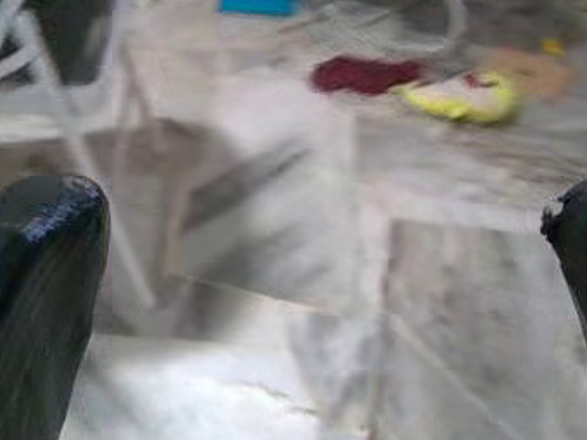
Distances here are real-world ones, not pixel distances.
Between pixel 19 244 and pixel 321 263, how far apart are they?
1109 millimetres

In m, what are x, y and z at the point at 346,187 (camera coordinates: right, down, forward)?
(0.098, -0.063, 1.338)

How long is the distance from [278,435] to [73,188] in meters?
0.890

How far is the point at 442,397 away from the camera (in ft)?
3.292

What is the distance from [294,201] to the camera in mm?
1299

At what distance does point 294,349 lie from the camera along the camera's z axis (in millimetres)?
1041

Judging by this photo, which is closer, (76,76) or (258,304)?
(76,76)

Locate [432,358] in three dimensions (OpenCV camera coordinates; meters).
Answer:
(0.201, 0.200, 1.053)

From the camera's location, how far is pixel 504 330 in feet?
3.627

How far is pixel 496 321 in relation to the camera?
111.6 cm

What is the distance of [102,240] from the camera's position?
0.337ft

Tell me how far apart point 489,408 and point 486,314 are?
6.69 inches

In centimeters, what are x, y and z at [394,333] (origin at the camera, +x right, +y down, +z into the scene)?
(15.0, 16.9, 108.0)

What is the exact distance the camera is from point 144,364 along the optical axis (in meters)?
0.998

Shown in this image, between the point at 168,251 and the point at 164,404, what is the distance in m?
0.296

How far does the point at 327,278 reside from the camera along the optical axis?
3.795 feet

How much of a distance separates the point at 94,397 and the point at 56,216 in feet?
3.056

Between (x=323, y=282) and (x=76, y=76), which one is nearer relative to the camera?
(x=76, y=76)

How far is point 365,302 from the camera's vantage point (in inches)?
44.26

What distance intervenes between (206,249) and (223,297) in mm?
111
